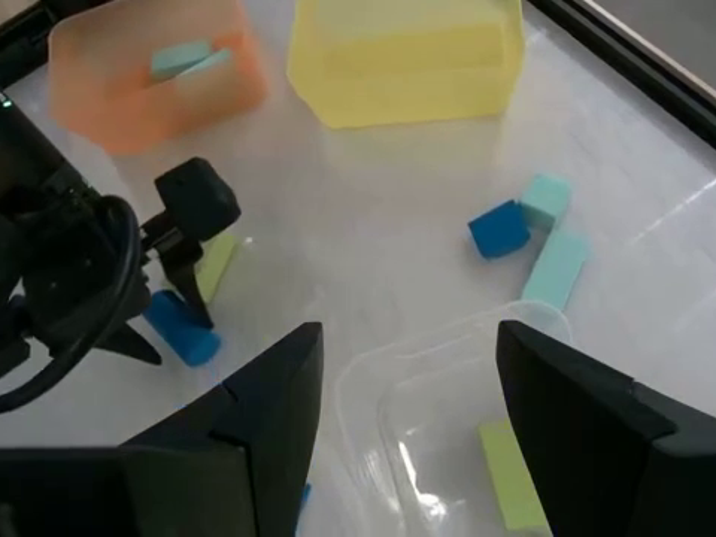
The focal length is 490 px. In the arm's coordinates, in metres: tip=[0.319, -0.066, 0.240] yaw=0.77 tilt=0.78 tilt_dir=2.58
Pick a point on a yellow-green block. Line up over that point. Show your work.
Yellow-green block: pixel (522, 512)
Going straight down, the gripper lands at: (472, 430)
Offset right in the picture ~ 0.027 m
Offset up in the picture ~ -0.048 m
Picture right, in the arm's axes = (cos(yaw), sin(yaw)) = (cos(0.77), sin(0.77)) = (0.718, 0.696)
Picture up, in the arm's axes = (-sin(yaw), cos(yaw)) = (-0.696, 0.718)
Move = offset right * picture right + offset up * picture up = 0.027 * (0.718, 0.696) + (-0.048) * (-0.696, 0.718) = (0.053, -0.016) m
Goal = tip + move = (0.319, -0.066) + (0.053, -0.016) = (0.372, -0.082) m
Length of the move = sqrt(0.053**2 + (-0.016)**2) = 0.055 m
Lined up before the move (within 0.02 m)? 0.055 >= 0.02, so no
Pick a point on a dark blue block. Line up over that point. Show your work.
Dark blue block: pixel (500, 228)
Going straight down, the gripper lands at: (472, 430)
Offset right in the picture ~ 0.031 m
Offset up in the picture ~ 0.138 m
Picture right, in the arm's axes = (cos(yaw), sin(yaw)) = (cos(0.77), sin(0.77)) = (0.718, 0.696)
Picture up, in the arm's axes = (-sin(yaw), cos(yaw)) = (-0.696, 0.718)
Move = offset right * picture right + offset up * picture up = 0.031 * (0.718, 0.696) + 0.138 * (-0.696, 0.718) = (-0.074, 0.121) m
Goal = tip + move = (0.319, -0.066) + (-0.074, 0.121) = (0.245, 0.055) m
Length of the move = sqrt((-0.074)**2 + 0.121**2) = 0.142 m
Lined up before the move (within 0.02 m)? 0.142 >= 0.02, so no
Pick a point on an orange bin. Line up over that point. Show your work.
Orange bin: pixel (126, 111)
Going straight down, the gripper lands at: (472, 430)
Offset right in the picture ~ -0.281 m
Offset up in the picture ~ 0.267 m
Picture right, in the arm's axes = (cos(yaw), sin(yaw)) = (cos(0.77), sin(0.77)) = (0.718, 0.696)
Picture up, in the arm's axes = (-sin(yaw), cos(yaw)) = (-0.696, 0.718)
Move = offset right * picture right + offset up * picture up = -0.281 * (0.718, 0.696) + 0.267 * (-0.696, 0.718) = (-0.388, -0.004) m
Goal = tip + move = (0.319, -0.066) + (-0.388, -0.004) = (-0.069, -0.070) m
Length of the move = sqrt((-0.388)**2 + (-0.004)**2) = 0.388 m
Lined up before the move (within 0.02 m)? 0.388 >= 0.02, so no
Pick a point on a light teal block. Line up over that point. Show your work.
Light teal block: pixel (566, 251)
Going straight down, the gripper lands at: (472, 430)
Offset right in the picture ~ 0.075 m
Offset up in the picture ~ 0.121 m
Picture right, in the arm's axes = (cos(yaw), sin(yaw)) = (cos(0.77), sin(0.77)) = (0.718, 0.696)
Picture up, in the arm's axes = (-sin(yaw), cos(yaw)) = (-0.696, 0.718)
Move = offset right * picture right + offset up * picture up = 0.075 * (0.718, 0.696) + 0.121 * (-0.696, 0.718) = (-0.030, 0.139) m
Goal = tip + move = (0.319, -0.066) + (-0.030, 0.139) = (0.289, 0.073) m
Length of the move = sqrt((-0.030)**2 + 0.139**2) = 0.142 m
Lined up before the move (within 0.02 m)? 0.142 >= 0.02, so no
